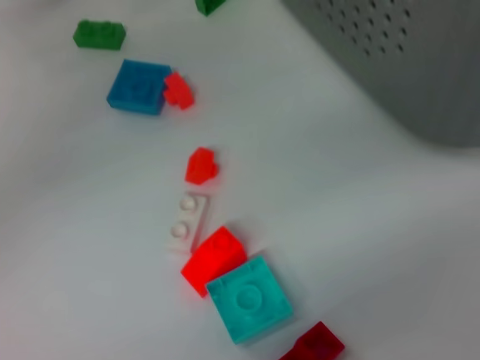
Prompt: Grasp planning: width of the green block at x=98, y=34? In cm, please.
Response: 1.8 cm

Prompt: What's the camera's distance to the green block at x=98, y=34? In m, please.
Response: 0.336 m

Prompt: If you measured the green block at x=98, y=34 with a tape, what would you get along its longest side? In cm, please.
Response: 3.4 cm

